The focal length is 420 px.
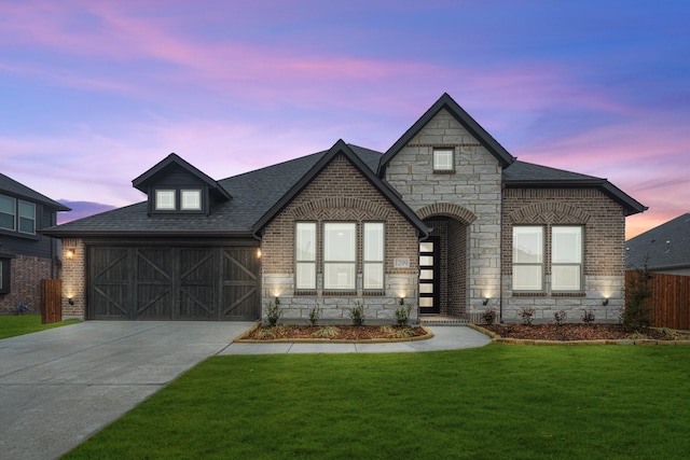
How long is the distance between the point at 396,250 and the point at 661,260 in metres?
23.6

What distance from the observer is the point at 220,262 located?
16047mm

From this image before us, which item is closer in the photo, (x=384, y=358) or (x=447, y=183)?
(x=384, y=358)

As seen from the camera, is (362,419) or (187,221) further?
(187,221)

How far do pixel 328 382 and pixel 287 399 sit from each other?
108 cm

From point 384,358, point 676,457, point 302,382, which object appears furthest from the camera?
point 384,358

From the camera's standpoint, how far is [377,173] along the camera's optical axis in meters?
16.0

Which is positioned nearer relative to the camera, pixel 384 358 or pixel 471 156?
pixel 384 358

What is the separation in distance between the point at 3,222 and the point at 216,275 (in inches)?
670

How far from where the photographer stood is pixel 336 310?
13.9m

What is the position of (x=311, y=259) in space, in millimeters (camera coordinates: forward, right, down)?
(14211, -1137, 975)

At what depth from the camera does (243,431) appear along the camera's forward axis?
5.16 m

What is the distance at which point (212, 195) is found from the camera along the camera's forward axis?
1773 cm

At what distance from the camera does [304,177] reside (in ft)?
45.7

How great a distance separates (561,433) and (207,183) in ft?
49.0

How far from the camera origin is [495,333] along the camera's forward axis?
41.0 feet

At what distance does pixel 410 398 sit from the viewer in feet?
21.3

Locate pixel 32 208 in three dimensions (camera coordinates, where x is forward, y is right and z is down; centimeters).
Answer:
(2667, -1962, -136)

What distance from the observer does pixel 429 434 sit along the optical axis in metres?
5.09

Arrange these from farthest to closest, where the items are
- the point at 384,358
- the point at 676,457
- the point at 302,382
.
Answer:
the point at 384,358 > the point at 302,382 > the point at 676,457

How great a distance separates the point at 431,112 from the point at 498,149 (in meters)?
2.62

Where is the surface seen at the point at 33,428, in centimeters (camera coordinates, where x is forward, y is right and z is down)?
(543, -398, 254)

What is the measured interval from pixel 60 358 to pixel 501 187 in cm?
1373
